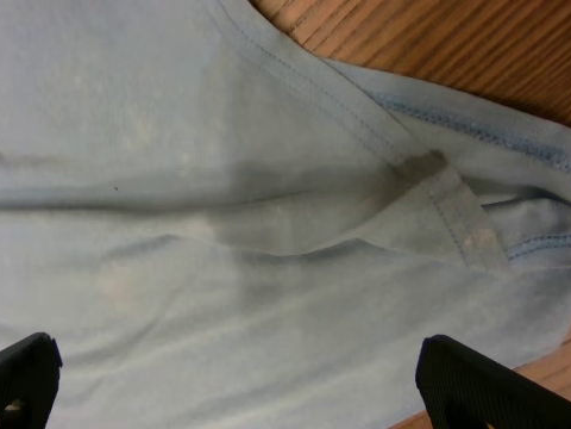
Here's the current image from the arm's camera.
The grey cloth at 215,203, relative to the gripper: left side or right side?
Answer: Left
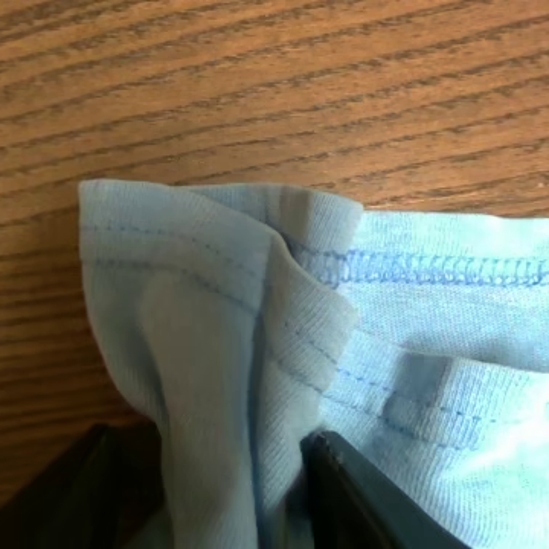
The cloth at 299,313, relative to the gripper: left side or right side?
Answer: Right
